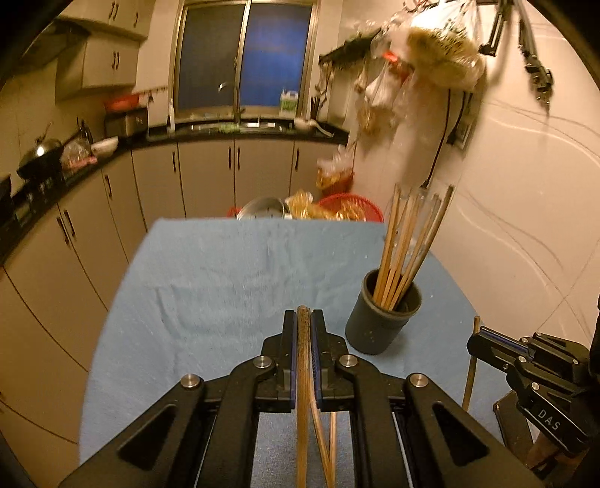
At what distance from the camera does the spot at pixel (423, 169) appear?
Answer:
68.8 cm
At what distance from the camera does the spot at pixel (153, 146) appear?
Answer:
110.7 cm
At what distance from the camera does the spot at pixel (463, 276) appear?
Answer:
54.1 cm
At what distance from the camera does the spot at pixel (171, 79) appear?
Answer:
121.5 cm
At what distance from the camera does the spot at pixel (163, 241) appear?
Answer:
43.7 cm
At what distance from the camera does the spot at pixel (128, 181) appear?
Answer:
111.6 cm
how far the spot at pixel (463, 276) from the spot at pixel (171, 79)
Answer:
221.9 cm
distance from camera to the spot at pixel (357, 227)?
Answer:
57.7 cm
